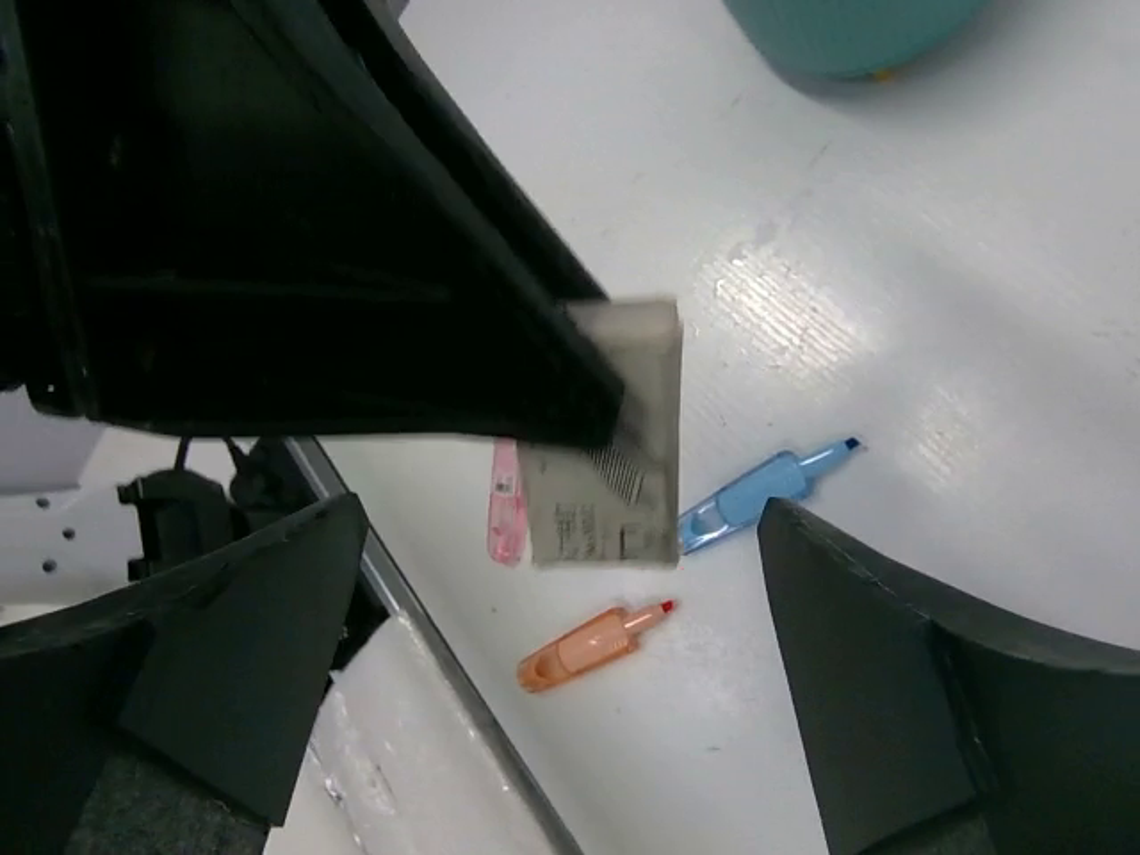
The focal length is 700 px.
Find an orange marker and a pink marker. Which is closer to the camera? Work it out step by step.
Orange marker: pixel (602, 640), depth ≈ 40.2 cm
Pink marker: pixel (508, 506), depth ≈ 44.6 cm
Compare the depths: 40.2 < 44.6
Answer: orange marker
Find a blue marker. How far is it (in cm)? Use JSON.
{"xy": [786, 476], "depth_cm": 35.8}
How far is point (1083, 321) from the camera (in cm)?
30.9
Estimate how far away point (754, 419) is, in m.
0.381
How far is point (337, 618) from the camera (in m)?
0.137
